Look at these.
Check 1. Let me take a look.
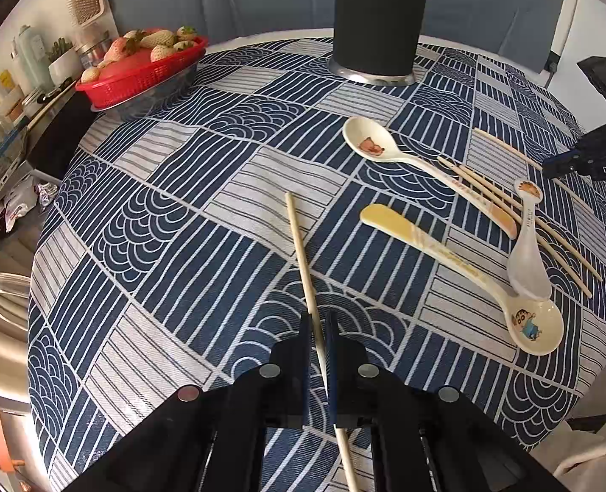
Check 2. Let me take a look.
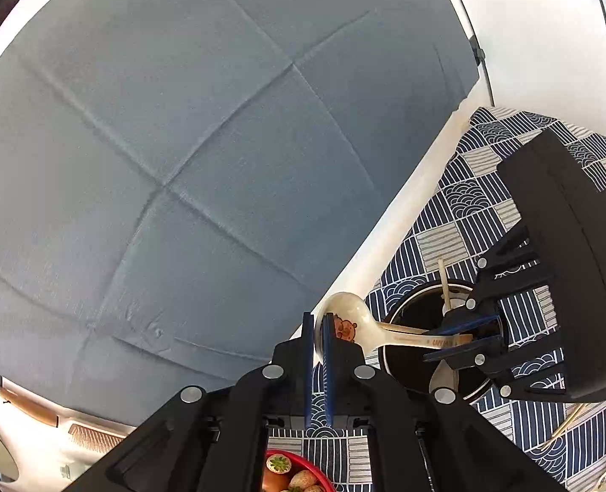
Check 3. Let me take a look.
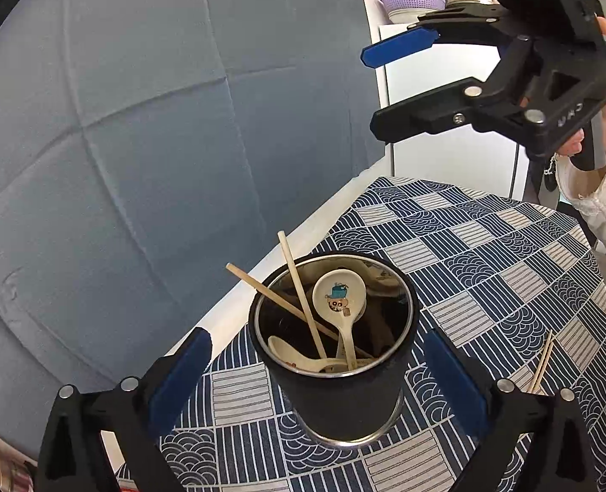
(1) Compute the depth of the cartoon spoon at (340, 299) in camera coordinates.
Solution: 19.3 cm
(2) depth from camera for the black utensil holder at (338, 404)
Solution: 13.2 cm
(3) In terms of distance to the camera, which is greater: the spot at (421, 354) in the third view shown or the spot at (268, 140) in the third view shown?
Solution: The spot at (268, 140) in the third view shown
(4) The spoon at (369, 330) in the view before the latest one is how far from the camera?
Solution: 13.1 cm
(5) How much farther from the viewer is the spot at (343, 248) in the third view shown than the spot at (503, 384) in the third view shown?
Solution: 39.8 cm
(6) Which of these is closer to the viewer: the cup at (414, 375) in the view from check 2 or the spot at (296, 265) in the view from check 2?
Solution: The cup at (414, 375) in the view from check 2
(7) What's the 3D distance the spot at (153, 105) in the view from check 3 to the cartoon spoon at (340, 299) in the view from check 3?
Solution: 29.0 cm
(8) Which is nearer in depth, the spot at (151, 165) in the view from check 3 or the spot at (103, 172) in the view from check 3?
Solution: The spot at (103, 172) in the view from check 3
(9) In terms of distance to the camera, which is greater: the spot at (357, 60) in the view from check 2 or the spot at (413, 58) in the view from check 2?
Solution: The spot at (413, 58) in the view from check 2
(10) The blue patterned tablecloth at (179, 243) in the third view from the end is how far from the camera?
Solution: 15.6 cm
